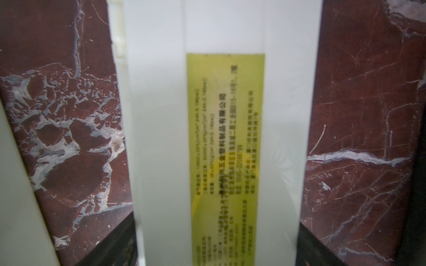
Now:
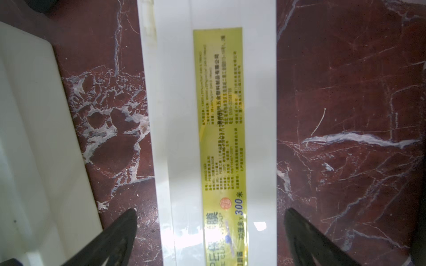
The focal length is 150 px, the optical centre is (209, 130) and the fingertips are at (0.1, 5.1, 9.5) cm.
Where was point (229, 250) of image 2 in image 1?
out of view
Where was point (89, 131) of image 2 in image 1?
[40, 149]
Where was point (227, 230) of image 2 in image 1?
out of view
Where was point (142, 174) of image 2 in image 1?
[115, 201]
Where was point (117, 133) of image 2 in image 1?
[80, 151]
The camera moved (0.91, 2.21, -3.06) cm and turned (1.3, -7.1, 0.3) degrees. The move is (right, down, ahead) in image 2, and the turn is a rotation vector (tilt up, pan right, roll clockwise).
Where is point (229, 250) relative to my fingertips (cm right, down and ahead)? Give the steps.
Match in image 1: out of view, so can't triangulate
Estimated depth ~ 10.8 cm
Right of the camera ~ 1.4 cm
Down from the camera ~ 8.1 cm
Offset = (right, down, depth) - fingertips = (1.4, 8.1, 10.8) - (0.1, 5.1, 9.5) = (1.3, 3.0, 1.3) cm
If I closed now, would that point be between the fingertips? no
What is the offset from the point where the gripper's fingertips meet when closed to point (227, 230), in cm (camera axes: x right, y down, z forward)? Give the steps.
Match in image 1: out of view, so can't triangulate
Estimated depth ~ 10.6 cm
Right of the camera ~ 1.3 cm
Down from the camera ~ 6.6 cm
Offset = (right, down, depth) - fingertips = (1.3, 6.6, 10.6) - (0.1, 5.1, 9.5) = (1.2, 1.5, 1.1) cm
If I closed now, would that point be between the fingertips? no
